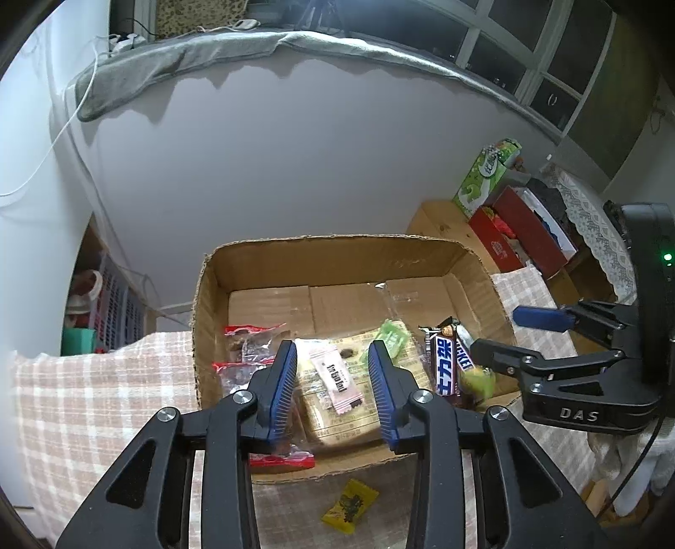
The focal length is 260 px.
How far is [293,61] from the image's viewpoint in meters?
0.345

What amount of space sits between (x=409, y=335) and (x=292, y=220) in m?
0.574

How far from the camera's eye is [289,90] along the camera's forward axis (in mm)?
394

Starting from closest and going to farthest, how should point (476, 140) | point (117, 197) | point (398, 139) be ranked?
point (117, 197)
point (398, 139)
point (476, 140)

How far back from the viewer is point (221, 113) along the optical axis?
0.389 meters

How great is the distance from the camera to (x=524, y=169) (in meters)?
0.682

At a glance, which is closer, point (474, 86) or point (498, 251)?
point (474, 86)

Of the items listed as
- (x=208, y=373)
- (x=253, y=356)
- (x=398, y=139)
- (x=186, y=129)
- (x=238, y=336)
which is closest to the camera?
(x=208, y=373)

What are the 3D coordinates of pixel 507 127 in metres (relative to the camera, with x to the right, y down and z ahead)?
(0.565, -0.493, 0.588)

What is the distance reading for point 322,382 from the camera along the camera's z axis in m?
0.174

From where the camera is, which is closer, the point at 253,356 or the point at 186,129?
the point at 253,356

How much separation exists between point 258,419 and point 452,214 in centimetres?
89.7

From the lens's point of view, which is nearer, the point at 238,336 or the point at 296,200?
the point at 238,336

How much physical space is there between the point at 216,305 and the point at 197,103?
407 mm

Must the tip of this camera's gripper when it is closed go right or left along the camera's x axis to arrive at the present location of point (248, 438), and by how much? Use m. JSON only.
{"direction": "left", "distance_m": 0.022}

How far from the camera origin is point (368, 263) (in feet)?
0.811

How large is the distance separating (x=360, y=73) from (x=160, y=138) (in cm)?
41.8

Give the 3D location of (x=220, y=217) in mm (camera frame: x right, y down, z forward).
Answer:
(-286, -162, 609)

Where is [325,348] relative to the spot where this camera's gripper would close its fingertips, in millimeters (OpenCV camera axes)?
(-5, 16, 58)

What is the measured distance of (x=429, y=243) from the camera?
0.797 feet

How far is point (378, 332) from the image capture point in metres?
0.205

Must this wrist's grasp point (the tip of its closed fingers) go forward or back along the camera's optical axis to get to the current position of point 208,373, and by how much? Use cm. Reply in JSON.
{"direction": "forward", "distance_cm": 2.3}

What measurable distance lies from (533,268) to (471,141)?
48.8 cm

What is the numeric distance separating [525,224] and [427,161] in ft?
1.188

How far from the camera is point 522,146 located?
0.670 meters

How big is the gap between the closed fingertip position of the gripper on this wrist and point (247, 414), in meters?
0.069

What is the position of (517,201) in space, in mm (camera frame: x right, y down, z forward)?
(571, -243, 627)
